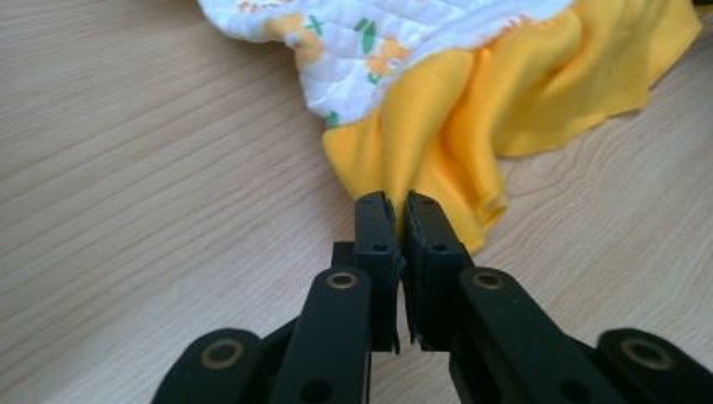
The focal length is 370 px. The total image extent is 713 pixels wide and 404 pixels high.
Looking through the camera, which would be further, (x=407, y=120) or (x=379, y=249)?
(x=407, y=120)

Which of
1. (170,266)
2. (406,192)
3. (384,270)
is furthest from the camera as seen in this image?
(170,266)

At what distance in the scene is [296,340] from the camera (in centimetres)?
5.6

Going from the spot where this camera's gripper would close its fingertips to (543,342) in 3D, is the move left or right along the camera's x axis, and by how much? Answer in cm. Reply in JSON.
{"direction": "right", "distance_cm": 1.8}

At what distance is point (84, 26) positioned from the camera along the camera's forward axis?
0.179m

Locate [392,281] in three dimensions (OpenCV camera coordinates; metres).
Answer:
(0.008, 0.017, 0.077)

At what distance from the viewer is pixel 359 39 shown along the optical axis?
0.166 m

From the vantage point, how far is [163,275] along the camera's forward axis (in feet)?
0.437

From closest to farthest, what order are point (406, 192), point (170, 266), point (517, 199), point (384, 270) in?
point (384, 270) → point (406, 192) → point (170, 266) → point (517, 199)

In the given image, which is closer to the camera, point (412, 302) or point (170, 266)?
point (412, 302)

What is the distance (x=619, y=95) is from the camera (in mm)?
189

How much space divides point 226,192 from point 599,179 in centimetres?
17.3

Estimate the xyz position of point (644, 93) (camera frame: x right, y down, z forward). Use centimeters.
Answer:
(15.3, -5.8, 19.2)

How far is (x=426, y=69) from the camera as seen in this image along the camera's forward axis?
0.145m

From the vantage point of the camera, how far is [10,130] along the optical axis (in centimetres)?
15.0

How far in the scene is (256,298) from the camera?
133mm

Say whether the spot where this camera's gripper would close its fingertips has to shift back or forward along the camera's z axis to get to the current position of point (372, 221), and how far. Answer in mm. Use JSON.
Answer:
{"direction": "back", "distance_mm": 25}

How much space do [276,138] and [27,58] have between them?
0.398ft

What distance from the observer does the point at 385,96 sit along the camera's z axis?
0.143 meters

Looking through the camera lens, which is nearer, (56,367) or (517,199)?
(56,367)

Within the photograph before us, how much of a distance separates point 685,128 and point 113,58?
296 millimetres

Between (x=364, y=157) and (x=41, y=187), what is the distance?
0.127 meters

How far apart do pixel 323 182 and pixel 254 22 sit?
0.077 metres

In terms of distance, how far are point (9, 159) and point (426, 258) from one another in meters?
0.171

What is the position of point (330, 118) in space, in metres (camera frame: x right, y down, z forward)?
(-0.011, -0.036, 0.158)

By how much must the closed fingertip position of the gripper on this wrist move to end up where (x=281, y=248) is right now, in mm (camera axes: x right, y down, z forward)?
(-39, 11, 29)

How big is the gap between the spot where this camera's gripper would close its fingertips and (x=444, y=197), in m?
0.031
